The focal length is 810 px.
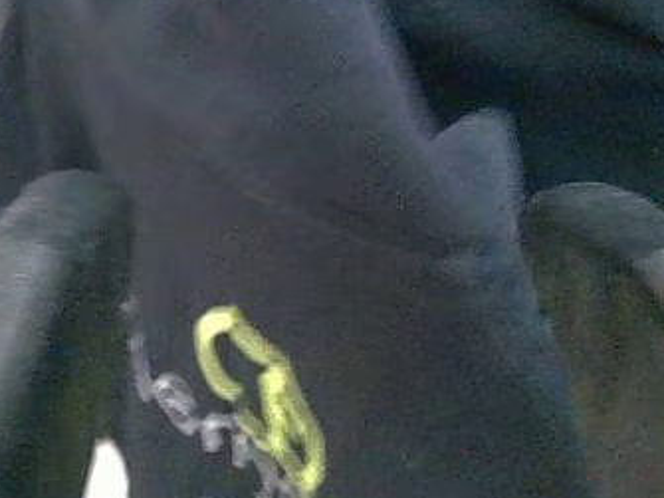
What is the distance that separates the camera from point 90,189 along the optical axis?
0.085 meters

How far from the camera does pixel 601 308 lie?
0.084 metres

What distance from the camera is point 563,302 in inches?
3.76

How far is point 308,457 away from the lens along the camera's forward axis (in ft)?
0.753

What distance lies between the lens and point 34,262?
69mm

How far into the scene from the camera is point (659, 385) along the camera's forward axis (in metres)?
0.074

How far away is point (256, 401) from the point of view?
26.2cm

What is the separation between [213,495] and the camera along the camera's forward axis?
1.104 ft
